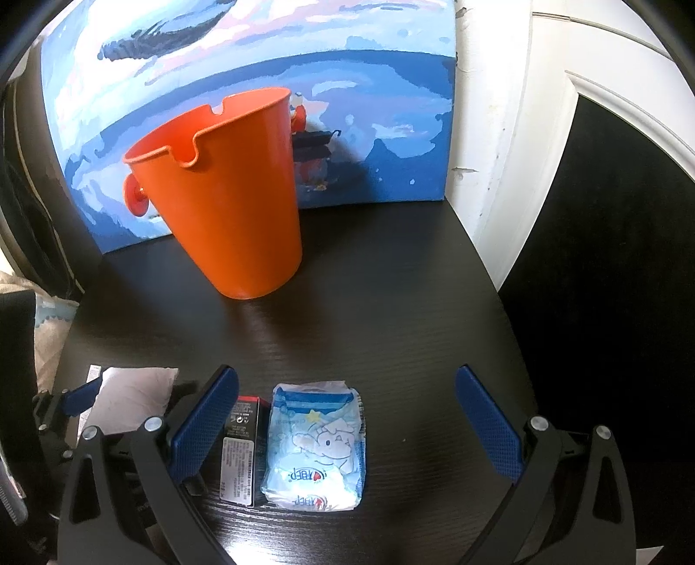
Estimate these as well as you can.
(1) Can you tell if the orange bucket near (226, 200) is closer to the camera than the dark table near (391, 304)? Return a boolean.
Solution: true
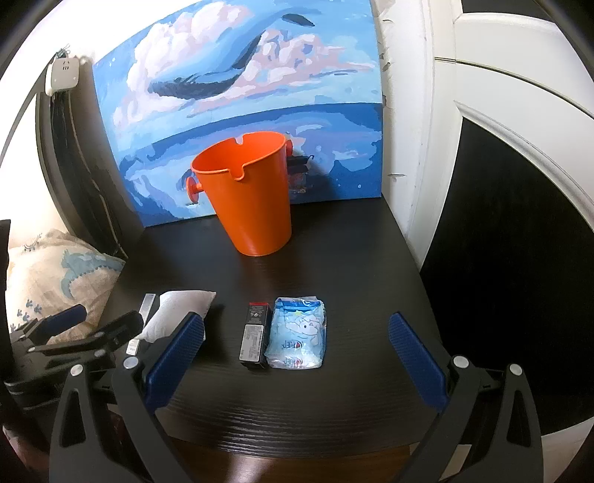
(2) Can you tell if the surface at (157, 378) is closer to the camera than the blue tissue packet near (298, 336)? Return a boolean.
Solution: true
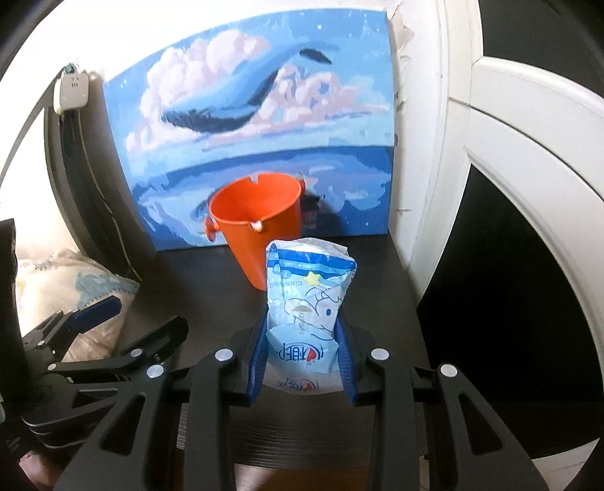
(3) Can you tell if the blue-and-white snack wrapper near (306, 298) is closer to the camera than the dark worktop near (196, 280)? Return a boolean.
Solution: true
